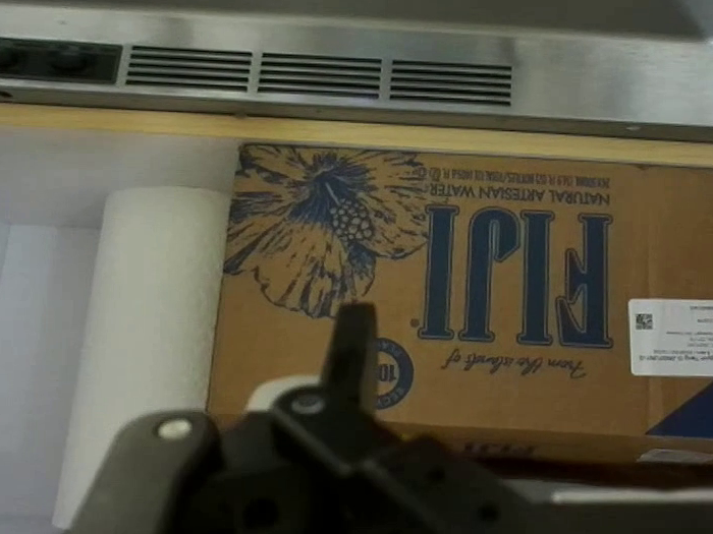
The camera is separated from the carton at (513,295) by 48.7 cm.
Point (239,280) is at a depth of 51.0 cm.
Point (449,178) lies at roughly 51.0 cm from the camera.
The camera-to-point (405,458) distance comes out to 9.5 cm.
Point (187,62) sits 51.7 cm from the camera.
